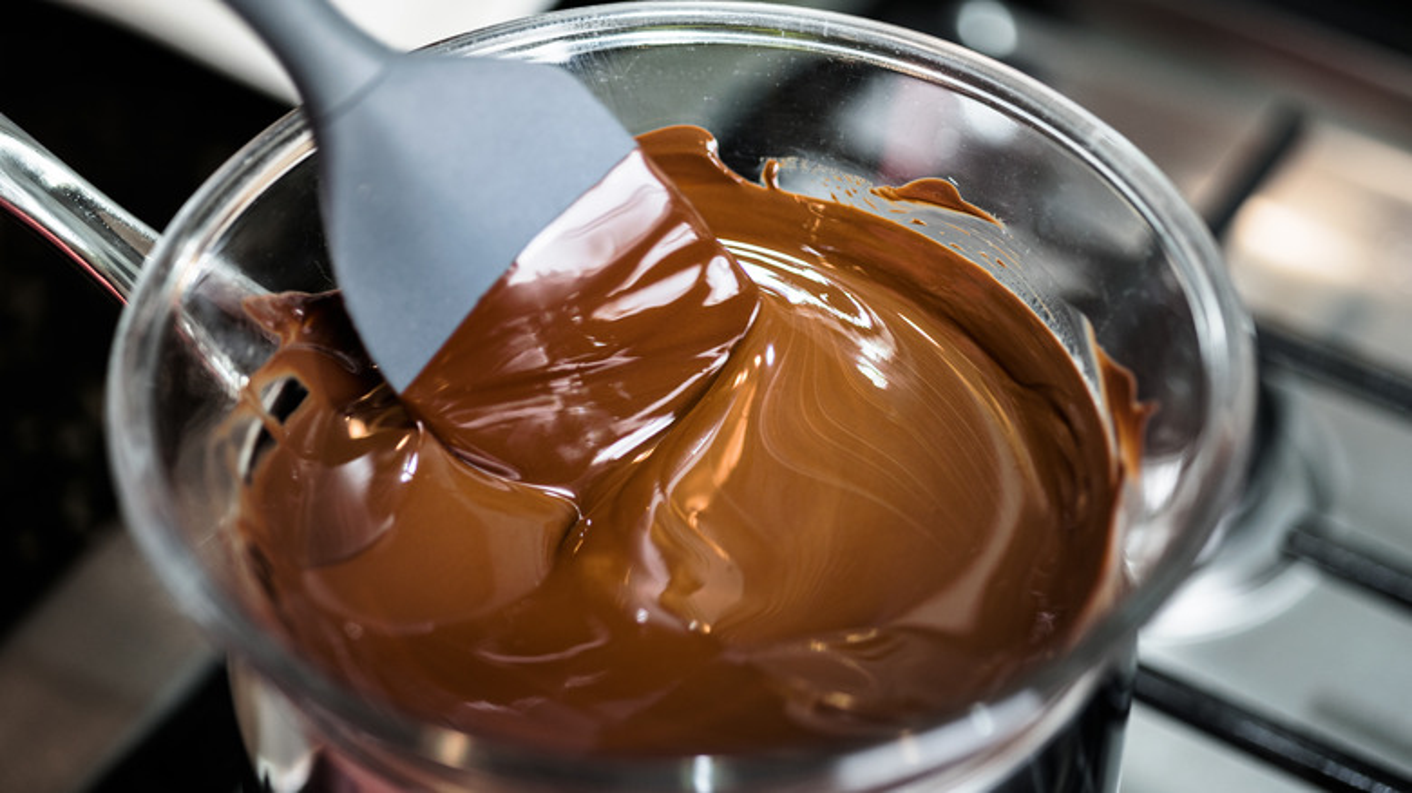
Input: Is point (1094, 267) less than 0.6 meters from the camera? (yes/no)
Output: yes
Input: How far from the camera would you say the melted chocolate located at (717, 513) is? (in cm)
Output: 37 centimeters
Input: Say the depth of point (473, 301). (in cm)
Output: 37 centimeters
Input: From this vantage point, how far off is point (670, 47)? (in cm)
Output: 40 centimeters
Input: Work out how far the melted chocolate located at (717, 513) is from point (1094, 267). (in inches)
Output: 3 inches
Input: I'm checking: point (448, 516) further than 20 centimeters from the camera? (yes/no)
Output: yes
